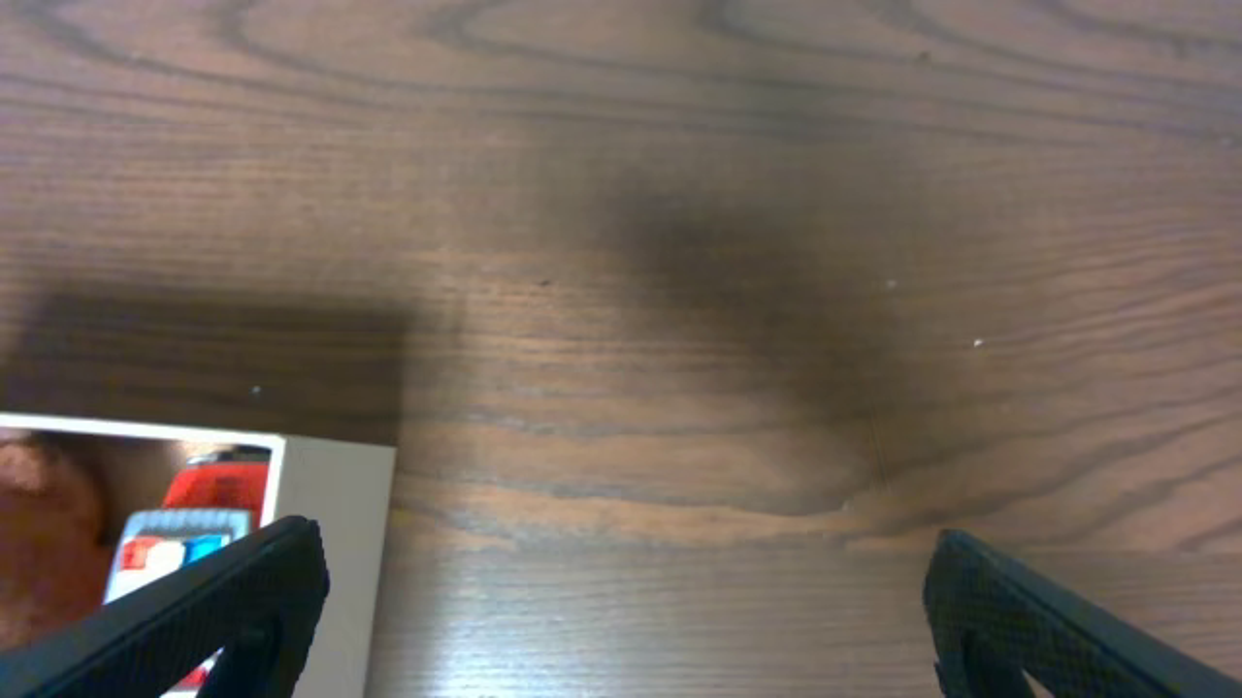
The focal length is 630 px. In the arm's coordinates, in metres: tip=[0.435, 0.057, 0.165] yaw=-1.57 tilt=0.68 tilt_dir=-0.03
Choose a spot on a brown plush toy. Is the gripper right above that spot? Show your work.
Brown plush toy: at (53, 555)
Spot straight below the gripper: (606, 533)
Gap right in the picture ~ -0.181 m
Gap up in the picture ~ -0.006 m
Picture right, in the arm's axes = (cos(yaw), sin(yaw)) = (cos(-1.57), sin(-1.57)) = (0.001, -1.000)
Picture up, in the arm's axes = (-sin(yaw), cos(yaw)) = (1.000, 0.001)
Move = gap right * picture right + gap up * picture up = -0.181 * (0.001, -1.000) + (-0.006) * (1.000, 0.001) = (-0.006, 0.181) m
Goal = tip + move = (0.435, 0.057) + (-0.006, 0.181) = (0.429, 0.238) m
Length of the move = sqrt((-0.006)**2 + 0.181**2) = 0.181 m
Lined up (within 0.02 m)? 0.181 >= 0.02, so no
